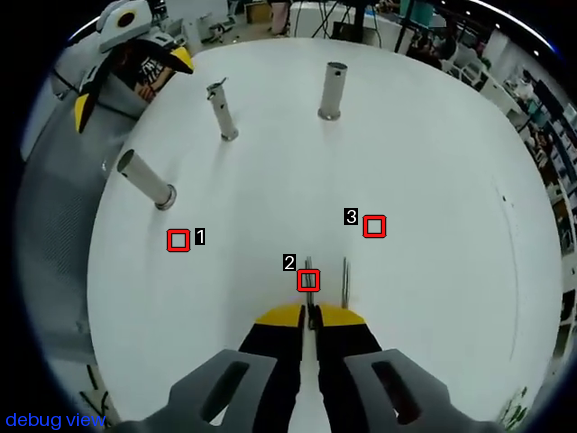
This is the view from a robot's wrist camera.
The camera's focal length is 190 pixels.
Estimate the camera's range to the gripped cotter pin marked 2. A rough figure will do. 130 mm
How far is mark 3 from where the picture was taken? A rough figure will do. 145 mm
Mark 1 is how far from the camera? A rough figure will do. 136 mm
